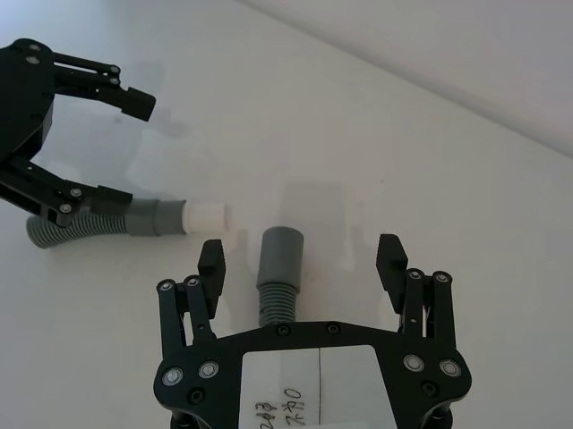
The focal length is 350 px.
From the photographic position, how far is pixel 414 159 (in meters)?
0.263

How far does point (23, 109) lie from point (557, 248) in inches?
12.20

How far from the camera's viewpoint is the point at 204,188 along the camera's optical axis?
0.846ft

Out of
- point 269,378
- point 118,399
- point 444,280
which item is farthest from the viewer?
point 118,399

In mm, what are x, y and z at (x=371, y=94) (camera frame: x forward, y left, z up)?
(302, -71, 104)

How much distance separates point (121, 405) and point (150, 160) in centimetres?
17.1

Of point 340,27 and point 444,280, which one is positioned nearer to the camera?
point 444,280

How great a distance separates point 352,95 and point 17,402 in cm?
31.1

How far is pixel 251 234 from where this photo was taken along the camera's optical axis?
23.8 cm

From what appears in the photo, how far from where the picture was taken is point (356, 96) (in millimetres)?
300

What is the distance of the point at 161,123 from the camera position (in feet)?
0.969

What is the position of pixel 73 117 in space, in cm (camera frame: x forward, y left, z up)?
(31.0, 19.0, 8.6)

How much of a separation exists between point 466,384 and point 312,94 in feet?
0.846

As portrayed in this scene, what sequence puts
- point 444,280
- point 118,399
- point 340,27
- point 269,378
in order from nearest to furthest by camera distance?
point 269,378
point 444,280
point 118,399
point 340,27

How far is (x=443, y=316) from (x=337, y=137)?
17.6cm

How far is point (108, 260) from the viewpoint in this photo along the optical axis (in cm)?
23.2

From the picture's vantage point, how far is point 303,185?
0.255m

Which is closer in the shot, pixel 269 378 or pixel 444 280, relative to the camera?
pixel 269 378

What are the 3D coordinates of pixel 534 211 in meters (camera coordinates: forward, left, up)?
(0.237, -0.168, 0.002)

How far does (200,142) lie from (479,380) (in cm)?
24.6

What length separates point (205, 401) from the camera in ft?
0.311

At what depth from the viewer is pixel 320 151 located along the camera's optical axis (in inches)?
10.67

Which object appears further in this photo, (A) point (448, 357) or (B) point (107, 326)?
(B) point (107, 326)
